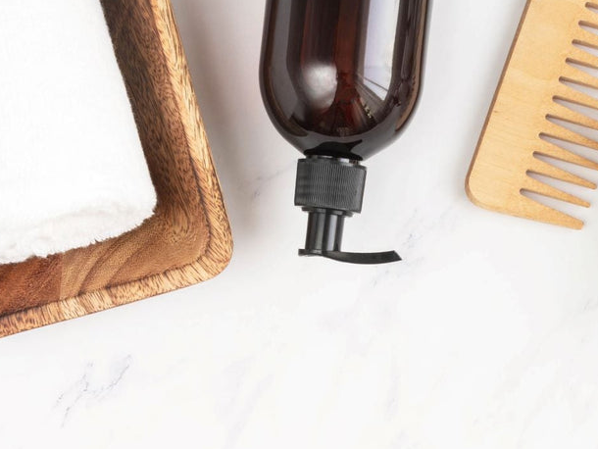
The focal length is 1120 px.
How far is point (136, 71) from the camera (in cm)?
48.3
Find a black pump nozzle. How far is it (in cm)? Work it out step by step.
Pixel: (333, 208)
Edges: (317, 156), (349, 262)
Size in the image = √((349 − 317)² + (262 − 156)²) = 111 px
Actual size ≈ 4.6 cm
Distance = focal length × actual size ÷ size in the image = 1120 × 4.6 ÷ 111 = 46.4 cm
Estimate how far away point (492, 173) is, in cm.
50.6
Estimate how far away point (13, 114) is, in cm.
42.1
